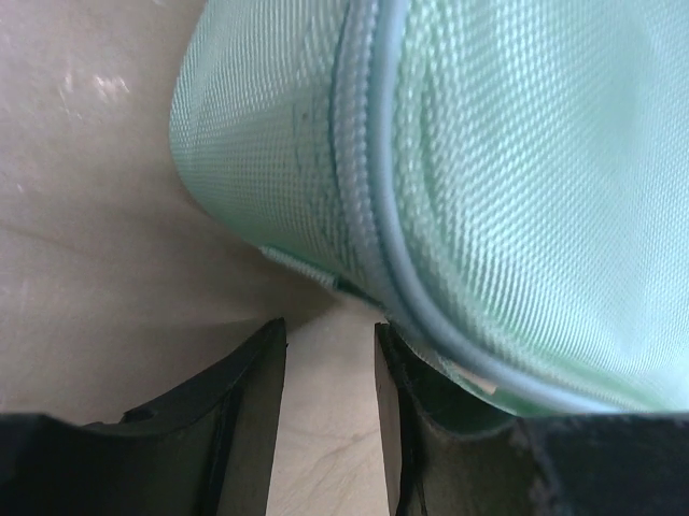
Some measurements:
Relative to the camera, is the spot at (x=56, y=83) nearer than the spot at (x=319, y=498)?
Yep
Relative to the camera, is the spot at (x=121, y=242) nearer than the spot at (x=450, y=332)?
Nope
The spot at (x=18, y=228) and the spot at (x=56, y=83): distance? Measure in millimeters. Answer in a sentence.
It's about 37 millimetres.
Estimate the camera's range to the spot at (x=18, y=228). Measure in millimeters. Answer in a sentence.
The spot at (x=18, y=228) sits about 102 millimetres away.
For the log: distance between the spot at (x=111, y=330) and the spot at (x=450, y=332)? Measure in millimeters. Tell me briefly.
Around 95 millimetres.
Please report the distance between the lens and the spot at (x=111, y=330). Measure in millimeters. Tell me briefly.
Approximately 119 millimetres.
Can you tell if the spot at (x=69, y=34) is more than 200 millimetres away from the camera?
Nope
